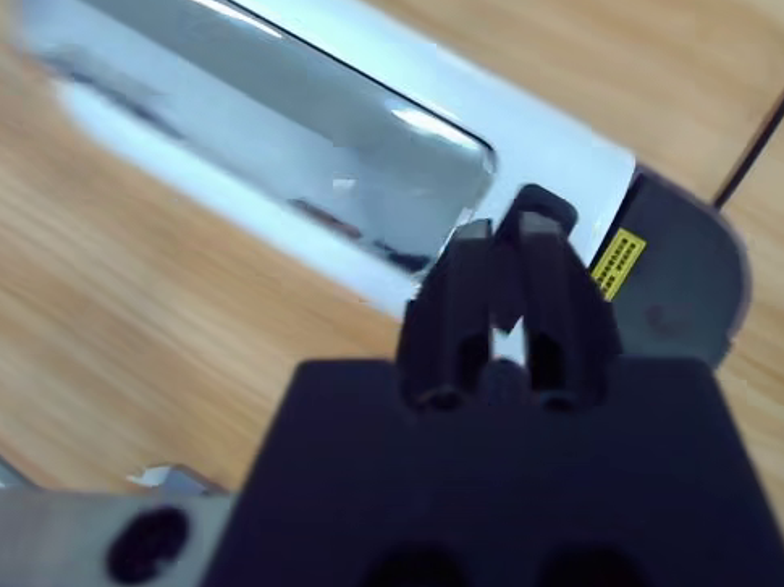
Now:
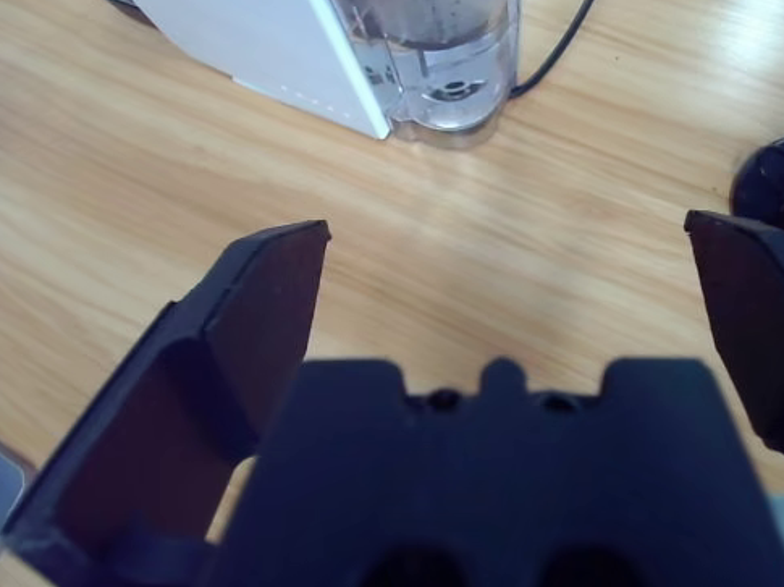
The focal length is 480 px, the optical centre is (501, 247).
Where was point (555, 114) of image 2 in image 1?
hidden
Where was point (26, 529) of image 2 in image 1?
on the gripper
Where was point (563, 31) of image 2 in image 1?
[704, 203]
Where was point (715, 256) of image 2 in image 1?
on the gripper
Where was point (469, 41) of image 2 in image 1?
hidden
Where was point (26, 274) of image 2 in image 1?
[236, 379]
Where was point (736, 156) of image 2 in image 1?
out of view
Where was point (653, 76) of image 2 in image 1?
out of view
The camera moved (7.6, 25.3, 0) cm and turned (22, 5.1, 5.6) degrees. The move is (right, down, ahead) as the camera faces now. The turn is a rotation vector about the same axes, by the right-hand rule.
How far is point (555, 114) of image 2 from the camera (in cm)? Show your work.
In image 1: hidden, so can't triangulate
Estimated depth ≈ 33.5 cm
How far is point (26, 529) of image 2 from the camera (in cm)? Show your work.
In image 1: it moves with the camera, so can't triangulate
Estimated depth ≈ 4.7 cm
